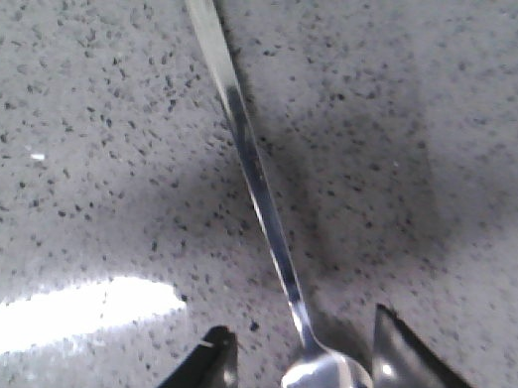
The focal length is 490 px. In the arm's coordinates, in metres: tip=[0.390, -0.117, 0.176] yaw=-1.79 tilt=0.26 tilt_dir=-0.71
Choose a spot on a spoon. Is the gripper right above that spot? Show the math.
Spoon: pixel (268, 214)
Where the gripper would land: (289, 293)
Offset right in the image ~ -0.007 m
Offset up in the image ~ 0.029 m
Image right, in the arm's axes = (cos(yaw), sin(yaw)) = (cos(-1.79), sin(-1.79)) = (-0.217, -0.976)
Image up, in the arm's axes = (-sin(yaw), cos(yaw)) = (0.976, -0.217)
Move = offset right * image right + offset up * image up = -0.007 * (-0.217, -0.976) + 0.029 * (0.976, -0.217) = (0.030, 0.001) m
Goal = tip + move = (0.390, -0.117) + (0.030, 0.001) = (0.420, -0.116) m
Distance to move = sqrt(0.030**2 + 0.001**2) = 0.030 m
Lined up (within 0.02 m)? 0.030 >= 0.02, so no
